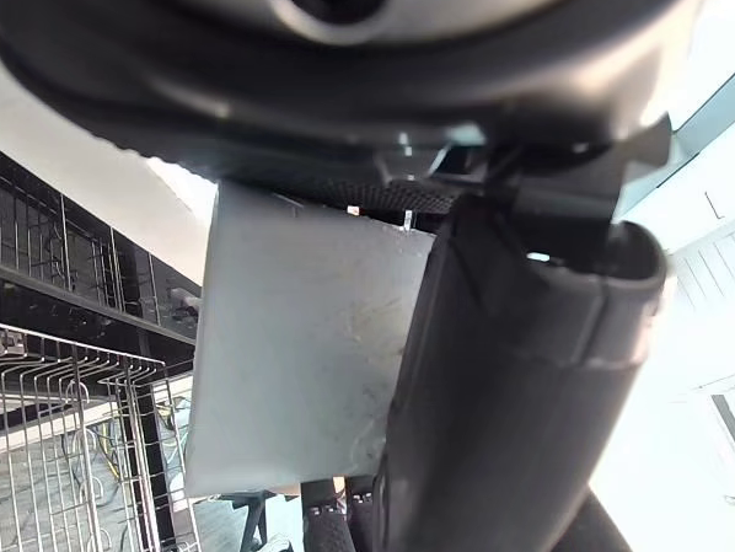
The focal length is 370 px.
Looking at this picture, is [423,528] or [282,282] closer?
[423,528]

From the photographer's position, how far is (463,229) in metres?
0.061

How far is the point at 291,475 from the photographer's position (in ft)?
0.312

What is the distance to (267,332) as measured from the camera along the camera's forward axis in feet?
0.312

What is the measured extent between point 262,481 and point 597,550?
0.258ft

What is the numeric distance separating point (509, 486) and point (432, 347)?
0.027 m

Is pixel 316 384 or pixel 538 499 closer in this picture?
pixel 538 499

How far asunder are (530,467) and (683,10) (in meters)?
0.065

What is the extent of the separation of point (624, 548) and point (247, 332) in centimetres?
10.1

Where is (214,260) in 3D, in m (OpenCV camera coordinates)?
(-0.036, -0.004, 0.090)

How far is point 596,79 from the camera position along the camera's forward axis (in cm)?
4.7

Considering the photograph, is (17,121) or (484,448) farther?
(17,121)

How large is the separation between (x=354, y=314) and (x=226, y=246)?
0.117ft

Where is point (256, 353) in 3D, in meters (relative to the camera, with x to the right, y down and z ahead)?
(-0.028, 0.019, 0.095)

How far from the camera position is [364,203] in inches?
3.67

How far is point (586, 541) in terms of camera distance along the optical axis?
7.6cm

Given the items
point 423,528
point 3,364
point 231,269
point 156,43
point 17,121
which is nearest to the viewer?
point 156,43

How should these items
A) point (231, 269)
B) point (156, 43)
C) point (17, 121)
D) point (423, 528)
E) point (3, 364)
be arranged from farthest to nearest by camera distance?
point (3, 364), point (17, 121), point (231, 269), point (423, 528), point (156, 43)

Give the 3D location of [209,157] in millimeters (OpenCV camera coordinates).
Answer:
(-28, -21, 70)

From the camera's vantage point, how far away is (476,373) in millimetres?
59

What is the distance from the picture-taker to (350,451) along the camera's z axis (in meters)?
0.099

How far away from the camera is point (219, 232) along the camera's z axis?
8.9 cm
